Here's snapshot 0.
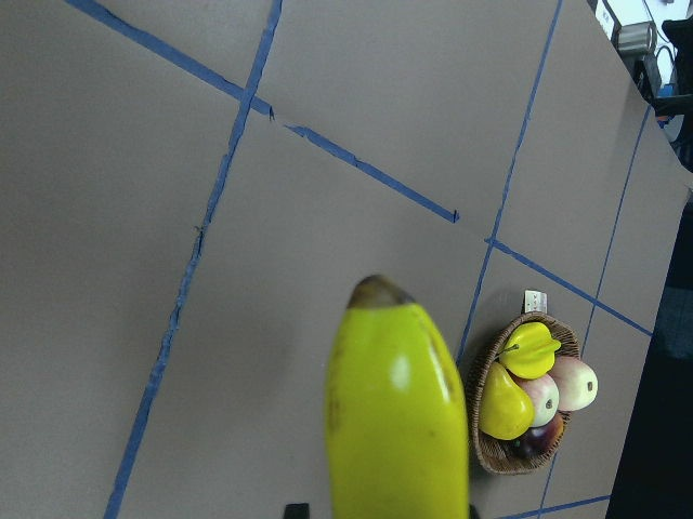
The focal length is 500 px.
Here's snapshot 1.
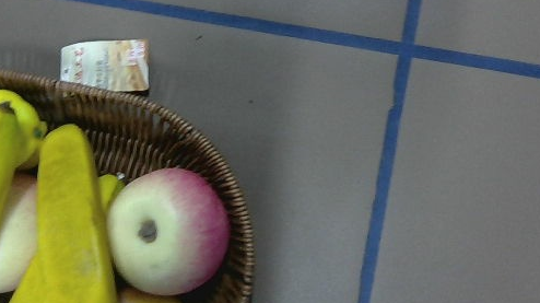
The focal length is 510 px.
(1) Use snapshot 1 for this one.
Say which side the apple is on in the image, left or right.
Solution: Left.
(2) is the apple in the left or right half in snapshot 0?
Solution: Right.
